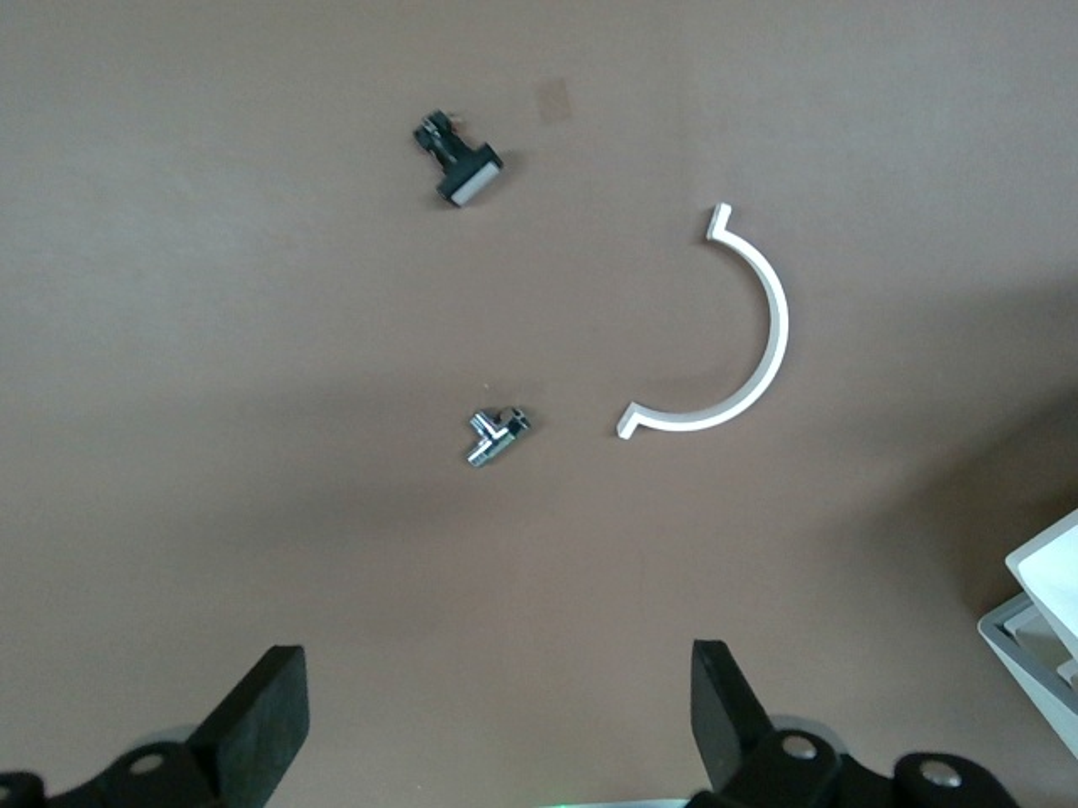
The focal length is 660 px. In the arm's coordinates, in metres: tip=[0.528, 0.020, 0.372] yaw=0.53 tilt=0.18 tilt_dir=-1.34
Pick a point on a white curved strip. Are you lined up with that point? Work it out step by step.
White curved strip: at (779, 324)
Spot straight below the gripper: (554, 369)
Error right in the image ≈ 0.172 m
Error up in the image ≈ 0.037 m
Image right, in the arm's axes = (cos(yaw), sin(yaw)) = (cos(0.53), sin(0.53)) = (0.863, 0.506)
Image up, in the arm's axes = (-sin(yaw), cos(yaw)) = (-0.506, 0.863)
Move = error right × image right + error up × image up = 0.172 × (0.863, 0.506) + 0.037 × (-0.506, 0.863) = (0.130, 0.119) m
Target = tip + move = (0.528, 0.020) + (0.130, 0.119) = (0.658, 0.139) m
Distance to move = √(0.130² + 0.119²) = 0.176 m
Lined up (within 0.02 m)? 0.176 ≥ 0.02, so no
